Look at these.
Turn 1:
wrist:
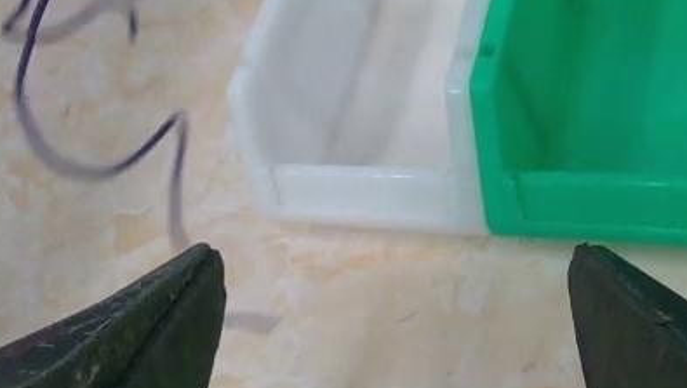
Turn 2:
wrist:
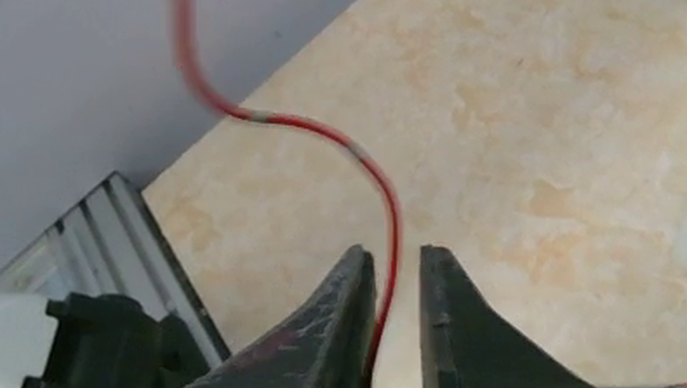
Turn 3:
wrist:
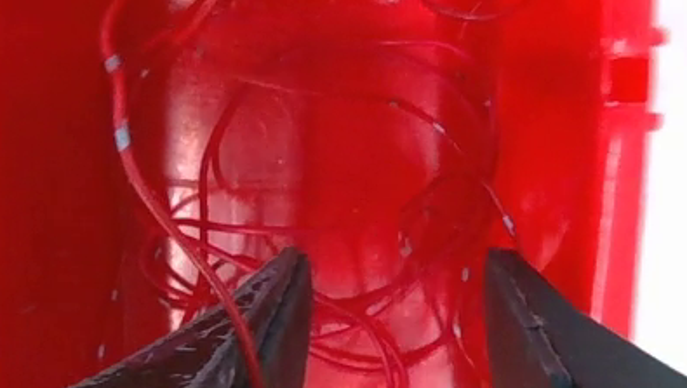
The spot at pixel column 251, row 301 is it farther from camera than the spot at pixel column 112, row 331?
no
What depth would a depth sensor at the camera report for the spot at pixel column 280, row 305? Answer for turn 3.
112 mm
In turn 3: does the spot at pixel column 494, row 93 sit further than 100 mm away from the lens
yes
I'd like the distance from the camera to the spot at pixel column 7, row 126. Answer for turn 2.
696 mm
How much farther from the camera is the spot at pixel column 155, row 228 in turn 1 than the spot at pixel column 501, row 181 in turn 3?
258 mm
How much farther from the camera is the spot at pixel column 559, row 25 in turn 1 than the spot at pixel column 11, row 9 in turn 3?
226 mm
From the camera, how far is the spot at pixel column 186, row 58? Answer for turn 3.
193 mm
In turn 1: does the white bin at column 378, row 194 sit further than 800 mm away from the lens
no
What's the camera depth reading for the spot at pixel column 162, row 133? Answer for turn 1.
485 mm
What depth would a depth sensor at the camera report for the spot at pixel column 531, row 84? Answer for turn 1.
320 mm
